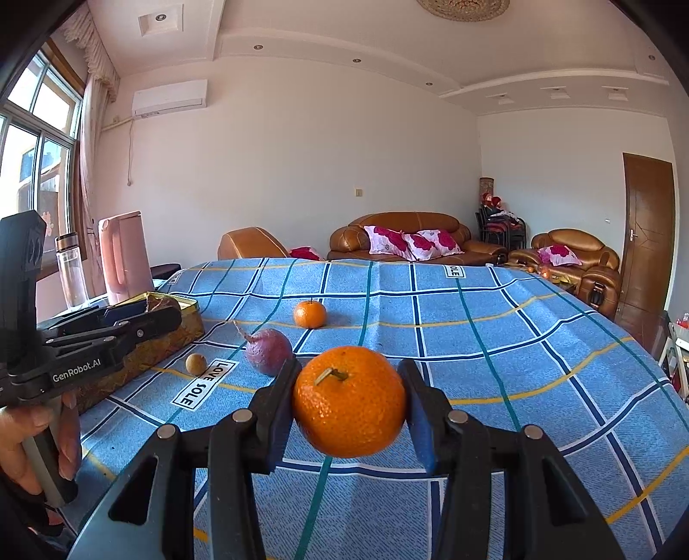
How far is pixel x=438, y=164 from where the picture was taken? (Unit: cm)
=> 338.3 cm
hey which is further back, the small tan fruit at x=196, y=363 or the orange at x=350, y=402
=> the small tan fruit
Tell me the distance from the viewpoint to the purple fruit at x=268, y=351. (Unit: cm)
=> 25.4 cm
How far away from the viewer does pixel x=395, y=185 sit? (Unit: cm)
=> 315.0 cm
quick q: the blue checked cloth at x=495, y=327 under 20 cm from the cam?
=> no
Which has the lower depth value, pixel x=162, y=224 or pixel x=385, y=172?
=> pixel x=162, y=224
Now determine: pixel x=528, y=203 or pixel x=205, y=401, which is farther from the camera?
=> pixel x=528, y=203
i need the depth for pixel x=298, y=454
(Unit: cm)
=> 17.2 cm
